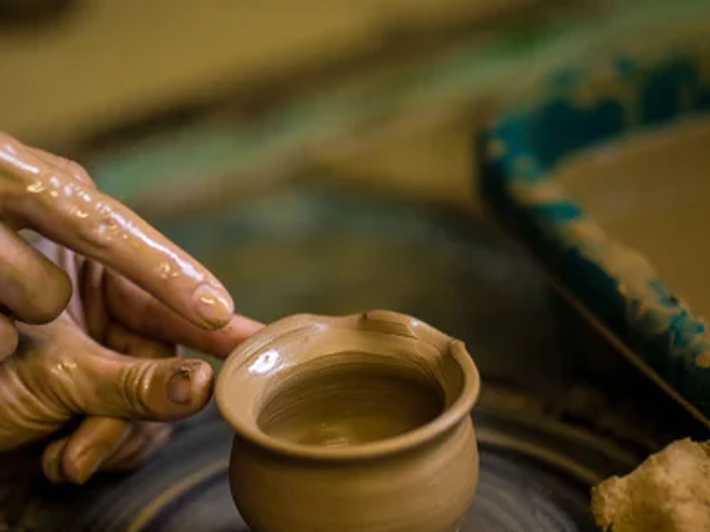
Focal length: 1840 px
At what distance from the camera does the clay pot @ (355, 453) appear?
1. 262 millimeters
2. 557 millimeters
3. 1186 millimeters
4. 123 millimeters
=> 2.
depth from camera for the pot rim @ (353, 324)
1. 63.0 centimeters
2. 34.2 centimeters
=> 1.
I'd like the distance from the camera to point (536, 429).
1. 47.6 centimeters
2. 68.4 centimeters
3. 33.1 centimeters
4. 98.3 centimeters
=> 2.
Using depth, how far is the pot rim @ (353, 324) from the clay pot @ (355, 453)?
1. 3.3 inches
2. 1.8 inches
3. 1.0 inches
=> 1.
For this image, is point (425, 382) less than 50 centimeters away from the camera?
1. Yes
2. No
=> 2.
